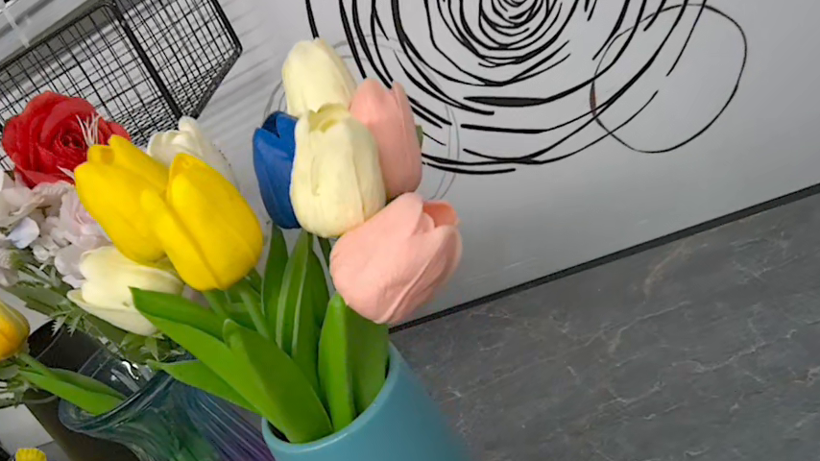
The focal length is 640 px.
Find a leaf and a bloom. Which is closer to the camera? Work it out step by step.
Leaf: at (334, 340), depth ~ 24.8 cm
Bloom: at (398, 256), depth ~ 21.0 cm
Comparison: 21.0 < 24.8
Closer to the camera: bloom
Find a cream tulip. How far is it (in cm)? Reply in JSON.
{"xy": [104, 296], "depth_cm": 25.8}
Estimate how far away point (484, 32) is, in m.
0.56
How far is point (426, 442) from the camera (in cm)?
29.0
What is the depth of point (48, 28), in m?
0.56
